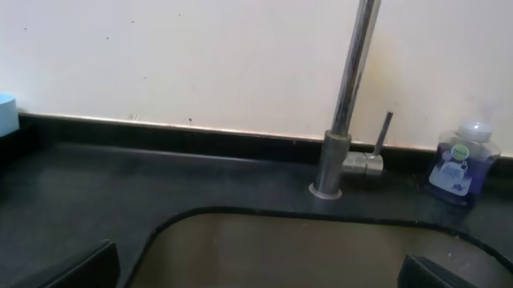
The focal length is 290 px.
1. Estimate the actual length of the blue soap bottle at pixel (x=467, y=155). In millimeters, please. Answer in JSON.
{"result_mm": 123}
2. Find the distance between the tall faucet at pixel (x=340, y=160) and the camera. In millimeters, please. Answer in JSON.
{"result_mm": 399}
